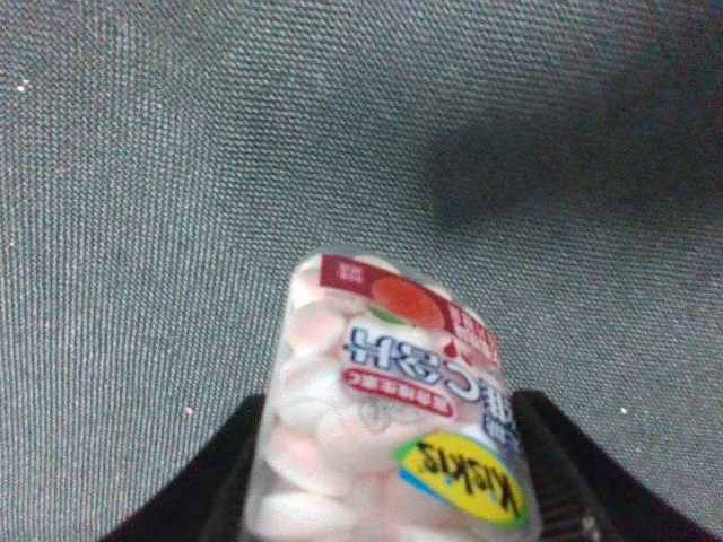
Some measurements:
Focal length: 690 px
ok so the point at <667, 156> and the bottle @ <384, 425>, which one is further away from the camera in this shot the point at <667, 156>
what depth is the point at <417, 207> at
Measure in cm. roughly 20.1 centimeters
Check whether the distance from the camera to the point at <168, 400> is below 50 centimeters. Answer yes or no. yes
